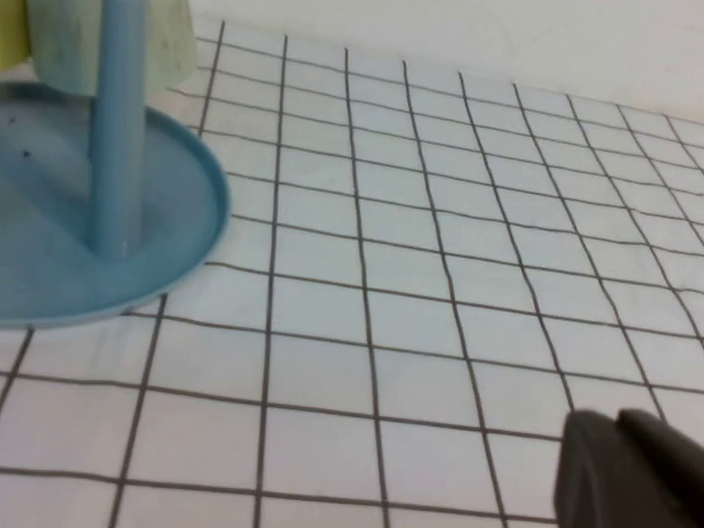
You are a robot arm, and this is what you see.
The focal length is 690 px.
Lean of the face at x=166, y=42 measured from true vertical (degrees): 9
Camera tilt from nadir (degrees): 51
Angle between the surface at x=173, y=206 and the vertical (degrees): 89
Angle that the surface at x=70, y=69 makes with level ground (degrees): 89
